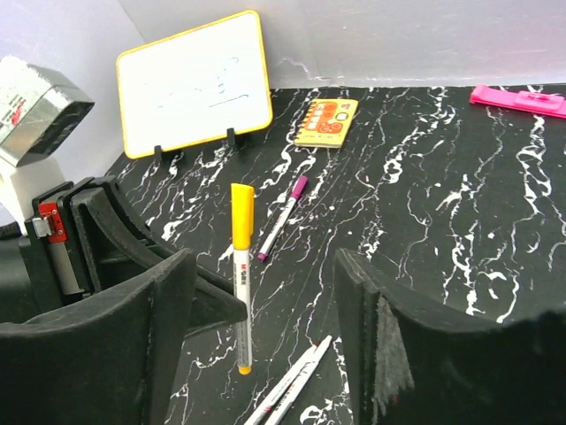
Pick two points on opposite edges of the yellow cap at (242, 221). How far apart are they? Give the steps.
Physical span ≈ 4.1 cm
Edges: (242, 184), (242, 250)
Span in pixels = 250 − 184 = 66 px
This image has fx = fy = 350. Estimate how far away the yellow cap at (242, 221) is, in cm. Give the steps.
Depth = focal length × physical span / span in pixels = 350 × 4.1 / 66 = 21.7 cm
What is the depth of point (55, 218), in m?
0.163
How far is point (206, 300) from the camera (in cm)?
21.2
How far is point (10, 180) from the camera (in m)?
0.152
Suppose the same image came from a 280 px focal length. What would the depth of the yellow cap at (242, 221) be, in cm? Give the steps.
Depth = focal length × physical span / span in pixels = 280 × 4.1 / 66 = 17.4 cm
